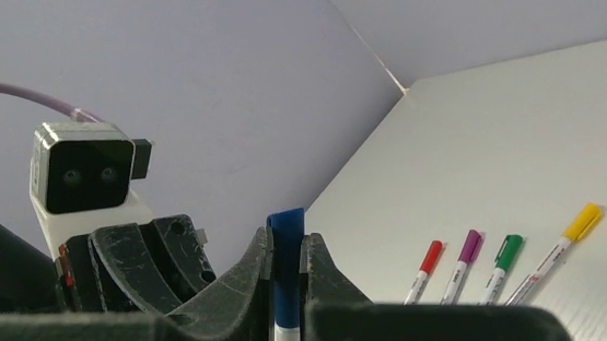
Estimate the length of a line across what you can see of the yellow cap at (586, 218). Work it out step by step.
Physical size ≈ 3.8 cm
Edge pixels: (570, 238), (596, 207)
Apparent size = sqrt((596 - 570)^2 + (238 - 207)^2) = 40 px
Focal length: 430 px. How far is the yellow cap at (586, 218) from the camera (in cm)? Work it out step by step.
Depth = focal length * physical size / apparent size = 430 * 3.8 / 40 = 40.9 cm
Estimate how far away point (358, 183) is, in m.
0.75
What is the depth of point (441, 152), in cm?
63.4
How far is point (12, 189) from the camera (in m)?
0.65
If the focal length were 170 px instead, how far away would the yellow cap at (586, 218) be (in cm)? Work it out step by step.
Depth = focal length * physical size / apparent size = 170 * 3.8 / 40 = 16.1 cm
